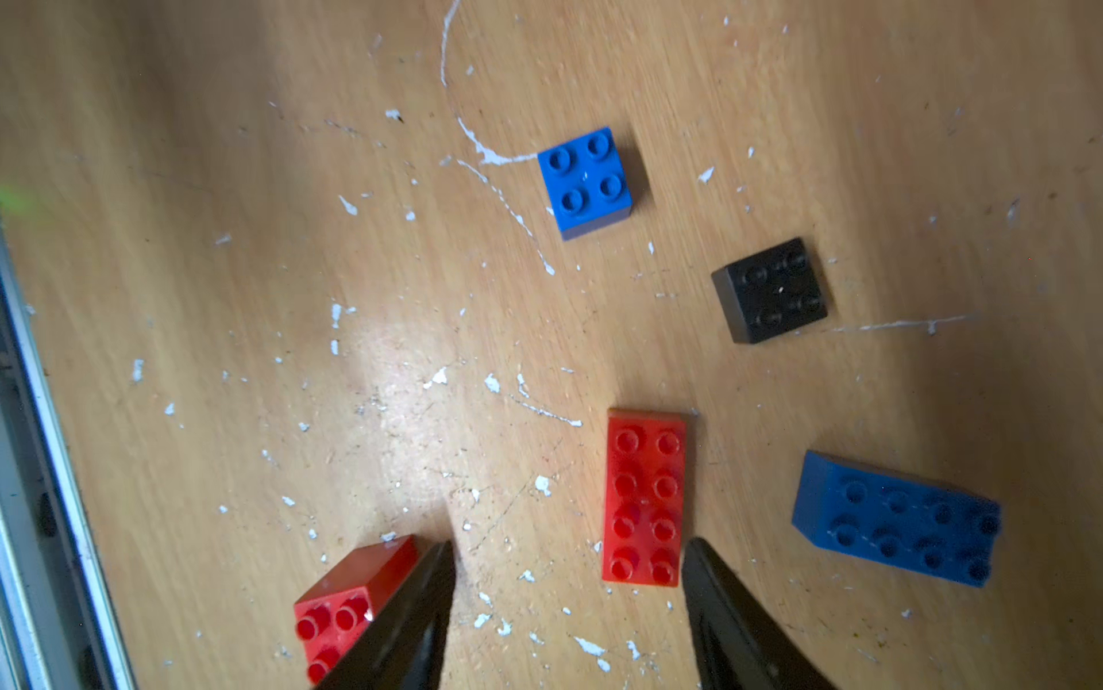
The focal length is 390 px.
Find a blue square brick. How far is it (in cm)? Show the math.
Position in the image: (579, 166)
Edge pixels: (549, 196), (623, 171)
Span in the image = √((623 - 549)² + (196 - 171)²) = 78 px
True span ≈ 3.1 cm
Depth = focal length × true span / span in the image = 390 × 3.1 / 78 = 15.5 cm
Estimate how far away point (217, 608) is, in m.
0.193
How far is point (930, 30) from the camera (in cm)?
16.2
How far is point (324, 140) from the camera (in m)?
0.184
